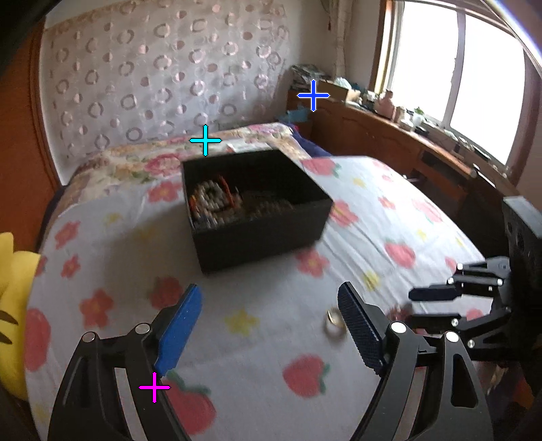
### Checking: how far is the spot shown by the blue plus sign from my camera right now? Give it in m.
1.607 m, roughly.

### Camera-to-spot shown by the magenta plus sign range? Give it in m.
Maybe 0.041 m.

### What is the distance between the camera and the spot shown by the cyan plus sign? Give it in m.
Estimated at 1.084 m.

